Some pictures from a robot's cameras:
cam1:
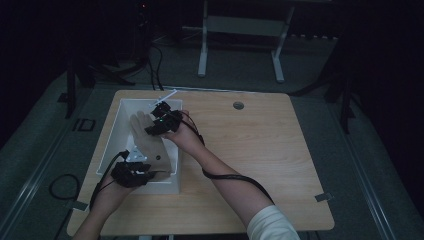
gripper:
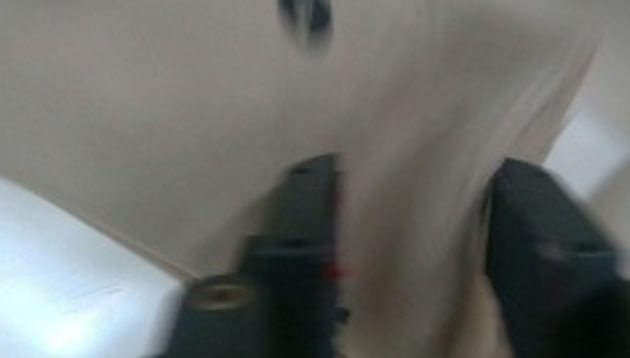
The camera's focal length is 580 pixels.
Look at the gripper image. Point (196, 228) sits 137 mm from the camera.
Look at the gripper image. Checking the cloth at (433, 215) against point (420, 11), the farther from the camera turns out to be point (420, 11).
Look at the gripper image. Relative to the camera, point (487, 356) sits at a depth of 105 mm.
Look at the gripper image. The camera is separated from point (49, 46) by 133 mm.
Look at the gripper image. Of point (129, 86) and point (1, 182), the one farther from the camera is point (1, 182).
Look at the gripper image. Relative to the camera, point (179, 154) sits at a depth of 138 mm.
